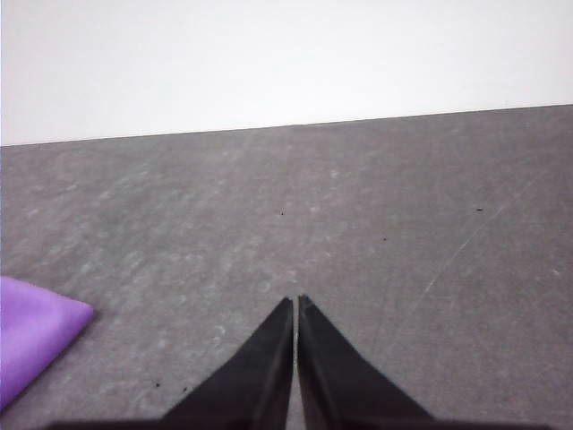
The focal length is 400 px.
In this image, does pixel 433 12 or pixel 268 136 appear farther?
pixel 268 136

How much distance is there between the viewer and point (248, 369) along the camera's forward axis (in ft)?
0.268

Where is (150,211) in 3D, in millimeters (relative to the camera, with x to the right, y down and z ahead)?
(-195, -3, 553)

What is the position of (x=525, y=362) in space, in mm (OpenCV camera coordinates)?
(168, 108, 295)

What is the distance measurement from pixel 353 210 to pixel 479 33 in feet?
1.202

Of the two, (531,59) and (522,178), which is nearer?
(522,178)

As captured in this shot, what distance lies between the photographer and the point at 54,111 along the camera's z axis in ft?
2.685

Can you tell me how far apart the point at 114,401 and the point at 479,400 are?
269 millimetres

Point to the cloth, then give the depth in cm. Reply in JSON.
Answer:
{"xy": [36, 336], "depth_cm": 34.7}

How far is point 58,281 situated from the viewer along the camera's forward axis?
454 millimetres

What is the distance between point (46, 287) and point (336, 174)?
37.8 centimetres

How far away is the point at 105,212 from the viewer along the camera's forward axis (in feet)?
1.874

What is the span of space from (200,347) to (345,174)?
0.313 meters

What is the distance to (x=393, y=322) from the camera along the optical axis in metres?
0.341

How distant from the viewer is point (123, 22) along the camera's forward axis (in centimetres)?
70.1

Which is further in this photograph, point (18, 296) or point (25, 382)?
point (18, 296)

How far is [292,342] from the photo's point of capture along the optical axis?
101 mm

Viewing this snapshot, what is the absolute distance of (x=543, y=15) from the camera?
590 mm
